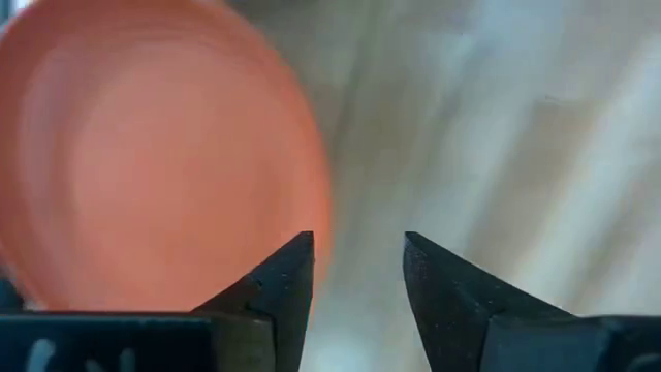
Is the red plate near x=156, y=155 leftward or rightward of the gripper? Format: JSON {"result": "left"}
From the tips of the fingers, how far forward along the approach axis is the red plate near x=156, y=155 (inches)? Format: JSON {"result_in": 3.1}
